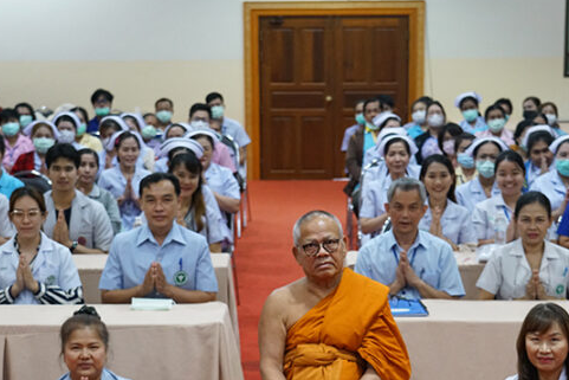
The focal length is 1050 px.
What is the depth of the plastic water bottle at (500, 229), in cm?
595.3
